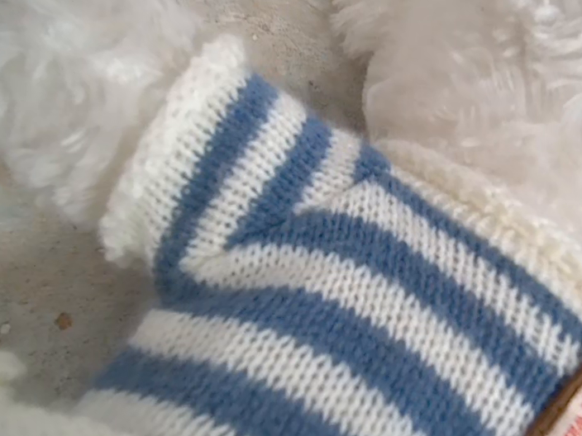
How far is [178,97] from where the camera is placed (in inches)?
4.26

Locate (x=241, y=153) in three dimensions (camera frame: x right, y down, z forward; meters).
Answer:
(-0.008, -0.011, 0.107)

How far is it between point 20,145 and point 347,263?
0.07m

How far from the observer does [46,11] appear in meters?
0.12

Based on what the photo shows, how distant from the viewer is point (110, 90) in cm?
11.3

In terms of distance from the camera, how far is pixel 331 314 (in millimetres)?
92

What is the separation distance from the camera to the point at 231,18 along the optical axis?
0.19 metres

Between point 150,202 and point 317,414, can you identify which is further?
point 150,202

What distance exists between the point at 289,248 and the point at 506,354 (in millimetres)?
42

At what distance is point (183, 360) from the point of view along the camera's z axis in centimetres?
9.2

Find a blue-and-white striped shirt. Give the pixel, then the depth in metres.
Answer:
[343,347], 0.089 metres

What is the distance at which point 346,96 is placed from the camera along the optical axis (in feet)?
0.65

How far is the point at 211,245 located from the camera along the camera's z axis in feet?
0.34

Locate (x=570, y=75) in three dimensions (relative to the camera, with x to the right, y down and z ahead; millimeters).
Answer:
(59, -28, 111)

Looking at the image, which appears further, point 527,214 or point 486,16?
point 486,16

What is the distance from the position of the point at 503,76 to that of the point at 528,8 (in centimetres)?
1.5

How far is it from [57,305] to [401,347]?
93 millimetres

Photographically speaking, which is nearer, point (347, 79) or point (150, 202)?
point (150, 202)
